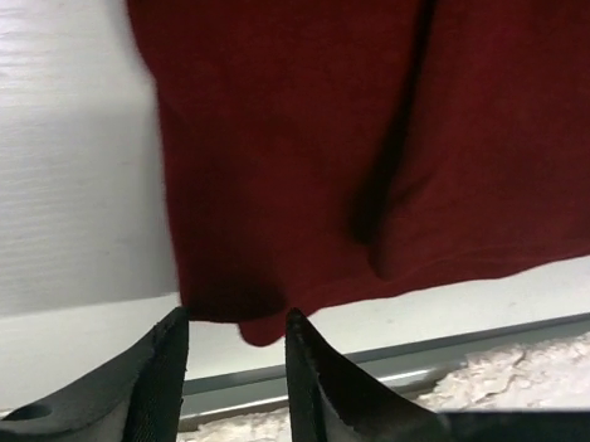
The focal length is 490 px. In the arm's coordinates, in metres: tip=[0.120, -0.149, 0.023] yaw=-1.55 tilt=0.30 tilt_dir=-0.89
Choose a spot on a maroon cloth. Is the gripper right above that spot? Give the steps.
Maroon cloth: at (389, 125)
Going straight down, the gripper lands at: (221, 305)
Offset right in the picture: about 0.047 m
Offset up in the picture: about 0.059 m
Picture right, in the arm's axes = (cos(yaw), sin(yaw)) = (cos(-1.55), sin(-1.55)) = (0.021, -1.000)
Picture up, in the arm's axes = (-sin(yaw), cos(yaw)) = (1.000, 0.021)
Move = offset right * picture right + offset up * picture up = 0.047 * (0.021, -1.000) + 0.059 * (1.000, 0.021) = (0.060, -0.046) m
Target = tip + move = (0.120, -0.149) + (0.060, -0.046) = (0.180, -0.195) m
Distance to move = sqrt(0.060^2 + (-0.046)^2) = 0.076 m
Lined up (within 0.02 m)? 0.076 >= 0.02, so no
